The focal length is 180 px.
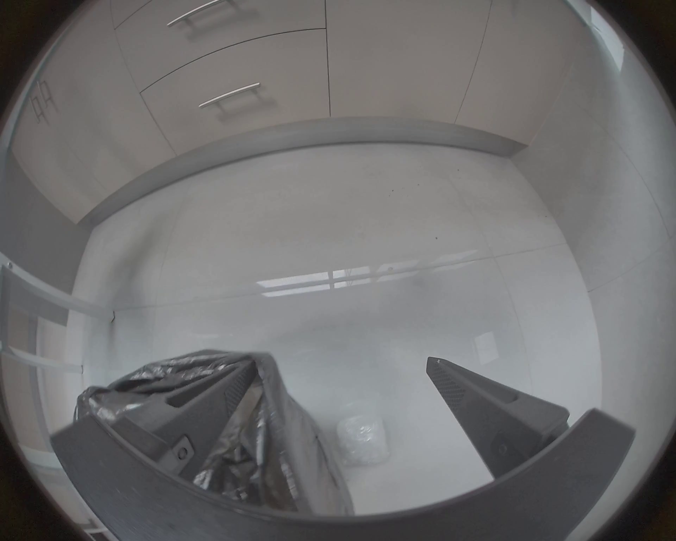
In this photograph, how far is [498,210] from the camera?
1.332 feet

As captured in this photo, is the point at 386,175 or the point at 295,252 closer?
the point at 295,252

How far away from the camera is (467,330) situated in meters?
0.28

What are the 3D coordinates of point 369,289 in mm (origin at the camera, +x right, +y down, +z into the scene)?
(56, 33, 321)

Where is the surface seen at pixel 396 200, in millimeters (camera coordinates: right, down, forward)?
(138, -168, 406)

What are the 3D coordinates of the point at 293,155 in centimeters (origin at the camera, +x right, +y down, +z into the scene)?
(-13.7, -35.0, 48.8)

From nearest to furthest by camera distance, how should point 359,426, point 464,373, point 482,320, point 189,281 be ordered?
point 464,373
point 359,426
point 482,320
point 189,281

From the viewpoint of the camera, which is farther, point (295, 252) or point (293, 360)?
point (295, 252)

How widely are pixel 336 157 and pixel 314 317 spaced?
1.461 ft

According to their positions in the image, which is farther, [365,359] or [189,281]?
[189,281]

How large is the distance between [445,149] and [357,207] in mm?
463

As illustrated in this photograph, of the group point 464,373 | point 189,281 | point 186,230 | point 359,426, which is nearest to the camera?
point 464,373

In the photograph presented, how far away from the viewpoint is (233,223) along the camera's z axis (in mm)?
388

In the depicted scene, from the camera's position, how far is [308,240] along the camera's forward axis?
0.36 metres

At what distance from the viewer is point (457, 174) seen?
45.9 cm

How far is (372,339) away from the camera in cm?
28.7

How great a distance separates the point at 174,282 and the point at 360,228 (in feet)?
1.44

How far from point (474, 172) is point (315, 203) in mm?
537

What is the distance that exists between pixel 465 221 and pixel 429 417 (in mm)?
425

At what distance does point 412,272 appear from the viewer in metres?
0.33

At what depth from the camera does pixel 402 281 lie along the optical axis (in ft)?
1.07

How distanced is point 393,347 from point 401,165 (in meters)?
0.48

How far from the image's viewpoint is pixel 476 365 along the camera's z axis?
0.847 ft
